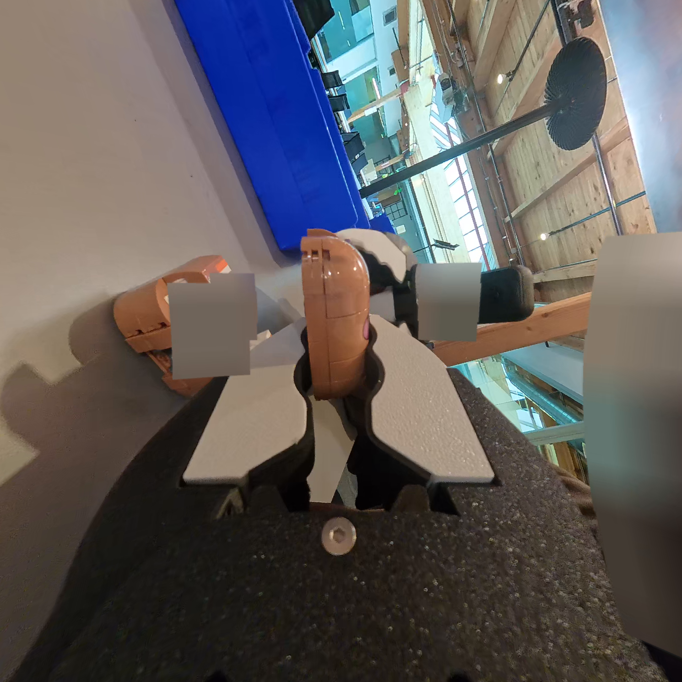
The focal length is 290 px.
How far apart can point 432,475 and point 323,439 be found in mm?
259

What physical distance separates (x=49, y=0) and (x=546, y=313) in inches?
77.40

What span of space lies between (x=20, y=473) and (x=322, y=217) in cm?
30.2

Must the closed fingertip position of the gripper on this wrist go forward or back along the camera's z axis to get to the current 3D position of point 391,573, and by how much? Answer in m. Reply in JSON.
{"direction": "back", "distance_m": 0.099}

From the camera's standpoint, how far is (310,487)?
254mm

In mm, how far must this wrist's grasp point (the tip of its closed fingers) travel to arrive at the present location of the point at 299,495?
161

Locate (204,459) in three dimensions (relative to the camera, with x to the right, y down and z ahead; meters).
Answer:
(-0.032, 0.028, 0.066)

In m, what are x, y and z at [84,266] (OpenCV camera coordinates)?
(-0.114, -0.033, 0.127)

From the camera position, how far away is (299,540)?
1.93 inches

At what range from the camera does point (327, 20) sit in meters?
2.51

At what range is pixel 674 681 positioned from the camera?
0.18 metres

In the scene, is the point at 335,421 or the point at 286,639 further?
the point at 335,421

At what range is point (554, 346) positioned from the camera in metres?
4.69

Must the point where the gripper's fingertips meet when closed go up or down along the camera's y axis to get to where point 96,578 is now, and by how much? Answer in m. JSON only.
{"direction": "down", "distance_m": 0.049}

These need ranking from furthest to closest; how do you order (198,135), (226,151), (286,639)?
(226,151) > (198,135) > (286,639)

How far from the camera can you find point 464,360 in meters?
1.75

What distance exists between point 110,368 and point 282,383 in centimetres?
8.9

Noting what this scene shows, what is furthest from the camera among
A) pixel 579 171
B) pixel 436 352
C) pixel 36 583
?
pixel 579 171

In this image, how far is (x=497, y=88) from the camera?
15.132 ft

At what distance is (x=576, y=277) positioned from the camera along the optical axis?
4.22 metres

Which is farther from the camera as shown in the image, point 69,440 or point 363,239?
point 363,239

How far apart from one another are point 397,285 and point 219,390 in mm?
189

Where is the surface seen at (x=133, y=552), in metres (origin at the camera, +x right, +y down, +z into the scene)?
(-0.037, 0.038, 0.051)

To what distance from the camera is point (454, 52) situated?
4.86 m

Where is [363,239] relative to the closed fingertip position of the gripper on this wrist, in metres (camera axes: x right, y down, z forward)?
(0.015, -0.053, 0.033)

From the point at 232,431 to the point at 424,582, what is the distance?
5.2 centimetres

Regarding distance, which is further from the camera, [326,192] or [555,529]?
[326,192]
